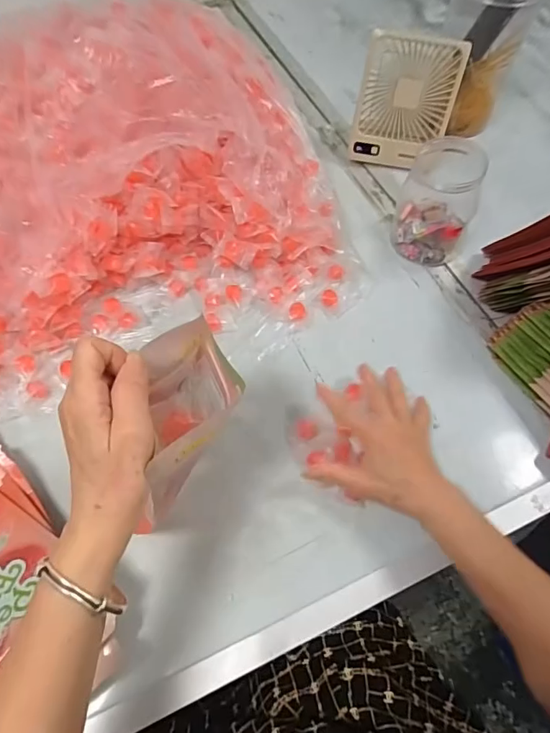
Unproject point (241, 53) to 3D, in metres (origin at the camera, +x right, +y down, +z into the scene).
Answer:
(-0.044, -0.414, 0.593)

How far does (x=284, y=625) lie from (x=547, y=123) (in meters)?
0.89

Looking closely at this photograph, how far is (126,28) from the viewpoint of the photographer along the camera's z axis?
0.59 m

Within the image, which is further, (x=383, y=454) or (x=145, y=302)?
(x=145, y=302)

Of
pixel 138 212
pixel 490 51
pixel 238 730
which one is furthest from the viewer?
pixel 490 51

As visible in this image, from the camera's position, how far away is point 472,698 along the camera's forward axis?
2.892 feet

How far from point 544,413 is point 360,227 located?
13.39 inches

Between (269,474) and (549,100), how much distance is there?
851 millimetres

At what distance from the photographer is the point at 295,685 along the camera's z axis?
43.6cm

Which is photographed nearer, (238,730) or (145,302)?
(238,730)

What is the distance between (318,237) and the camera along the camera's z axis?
22.10 inches

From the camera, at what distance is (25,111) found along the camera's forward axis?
1.731 feet

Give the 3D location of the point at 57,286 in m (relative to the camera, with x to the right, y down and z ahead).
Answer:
(-0.248, -0.091, 0.510)

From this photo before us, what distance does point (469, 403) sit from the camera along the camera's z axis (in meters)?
0.52

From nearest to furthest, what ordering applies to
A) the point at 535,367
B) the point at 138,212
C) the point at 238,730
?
the point at 238,730 < the point at 535,367 < the point at 138,212

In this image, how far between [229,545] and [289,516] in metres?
0.06

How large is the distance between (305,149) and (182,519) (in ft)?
1.58

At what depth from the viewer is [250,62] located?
1.949 ft

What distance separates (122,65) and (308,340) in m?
0.40

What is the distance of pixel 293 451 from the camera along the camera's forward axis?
1.567 ft

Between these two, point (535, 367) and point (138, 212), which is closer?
point (535, 367)

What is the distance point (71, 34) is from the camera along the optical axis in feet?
1.83

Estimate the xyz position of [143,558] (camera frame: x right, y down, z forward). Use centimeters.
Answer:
(-12.6, 18.3, 42.8)
